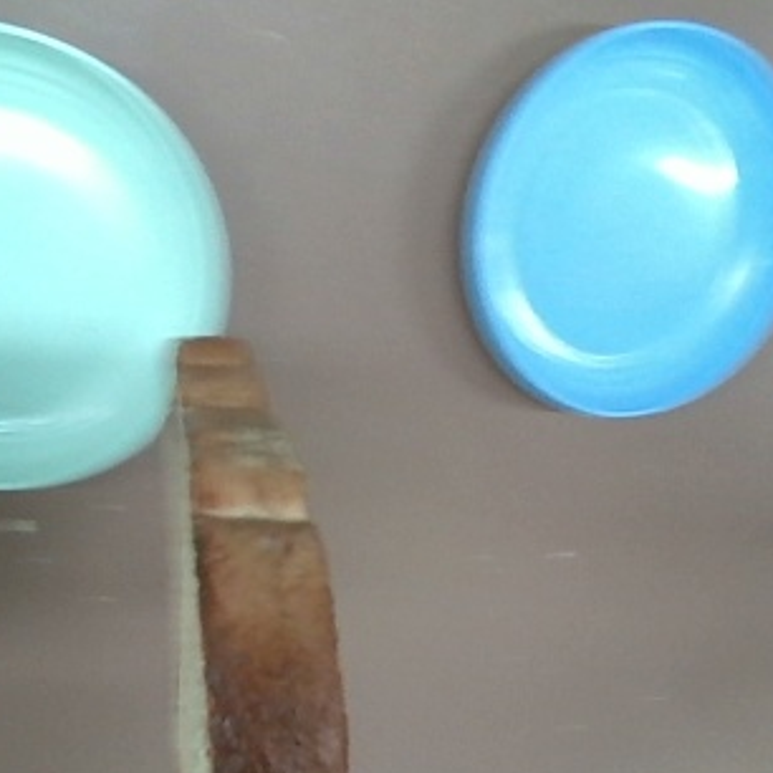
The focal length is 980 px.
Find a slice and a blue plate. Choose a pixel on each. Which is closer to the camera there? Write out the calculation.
Slice: pixel (256, 665), depth ≈ 12.8 cm
Blue plate: pixel (642, 218), depth ≈ 51.9 cm
Compare the depths: 12.8 < 51.9
Closer to the camera: slice
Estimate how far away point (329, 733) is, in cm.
12.9
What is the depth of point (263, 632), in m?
0.130
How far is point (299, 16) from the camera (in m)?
0.449
